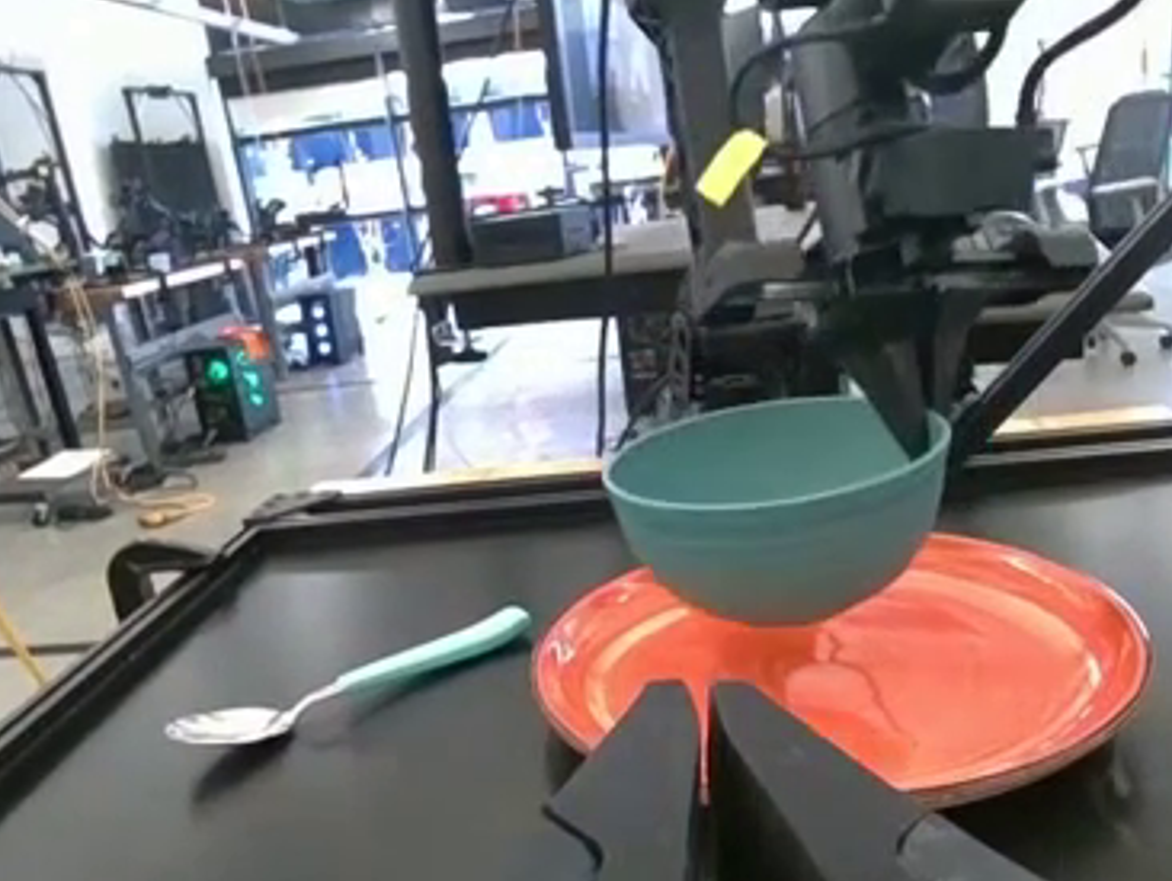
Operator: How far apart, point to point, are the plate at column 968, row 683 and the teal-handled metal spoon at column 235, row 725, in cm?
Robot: The distance from the plate at column 968, row 683 to the teal-handled metal spoon at column 235, row 725 is 34.3 cm.
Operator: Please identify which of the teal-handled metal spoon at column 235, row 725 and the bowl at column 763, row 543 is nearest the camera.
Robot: From the camera's viewpoint, the closer of the teal-handled metal spoon at column 235, row 725 and the bowl at column 763, row 543 is the bowl.
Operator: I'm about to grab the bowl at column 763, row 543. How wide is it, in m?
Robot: The bowl at column 763, row 543 measures 0.132 m across.
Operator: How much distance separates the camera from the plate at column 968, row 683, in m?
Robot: The distance between the lens and the plate at column 968, row 683 is 0.458 m.
